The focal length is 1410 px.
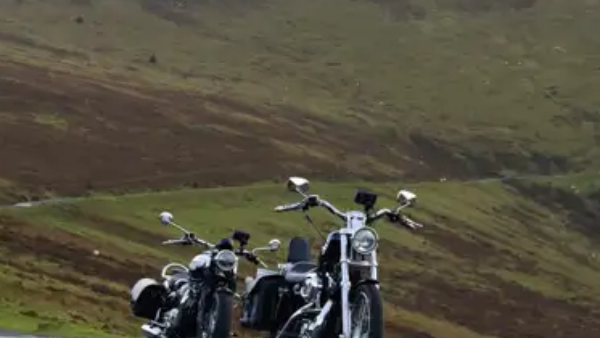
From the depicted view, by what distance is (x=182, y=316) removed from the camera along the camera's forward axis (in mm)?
18180

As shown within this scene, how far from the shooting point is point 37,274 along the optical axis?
195 feet

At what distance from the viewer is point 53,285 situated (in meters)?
55.7

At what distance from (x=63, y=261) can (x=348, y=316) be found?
53561 millimetres

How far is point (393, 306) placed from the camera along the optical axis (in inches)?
2725

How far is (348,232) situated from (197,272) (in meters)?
4.37

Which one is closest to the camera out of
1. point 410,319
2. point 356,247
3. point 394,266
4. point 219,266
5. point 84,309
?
point 356,247

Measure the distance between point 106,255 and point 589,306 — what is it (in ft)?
94.4

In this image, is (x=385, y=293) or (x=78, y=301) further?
(x=385, y=293)

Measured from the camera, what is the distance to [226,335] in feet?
56.3

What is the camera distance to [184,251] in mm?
74680

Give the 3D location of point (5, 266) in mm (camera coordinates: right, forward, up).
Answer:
(-12636, 60316, -4178)

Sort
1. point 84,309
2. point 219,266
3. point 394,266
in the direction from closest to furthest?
point 219,266 < point 84,309 < point 394,266

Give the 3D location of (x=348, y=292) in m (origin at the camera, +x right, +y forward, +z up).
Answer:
(0.47, 13.78, -1.20)

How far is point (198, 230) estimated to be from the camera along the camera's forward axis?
260 ft

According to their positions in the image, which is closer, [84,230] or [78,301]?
[78,301]

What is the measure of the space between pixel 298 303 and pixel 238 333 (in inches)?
1282

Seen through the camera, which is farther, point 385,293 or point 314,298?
point 385,293

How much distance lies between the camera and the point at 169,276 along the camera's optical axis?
64.5ft

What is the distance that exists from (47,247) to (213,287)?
2069 inches

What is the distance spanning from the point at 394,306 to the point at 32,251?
1781 cm

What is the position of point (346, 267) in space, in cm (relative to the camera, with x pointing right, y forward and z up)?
(46, 1382, -97)

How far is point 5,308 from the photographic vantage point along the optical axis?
39.7 meters
